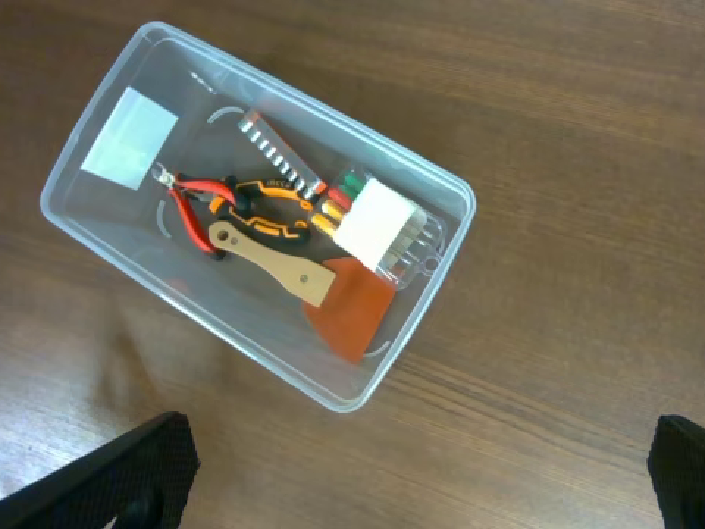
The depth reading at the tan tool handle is 42.7 cm.
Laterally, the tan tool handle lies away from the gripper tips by 10.6 cm left.
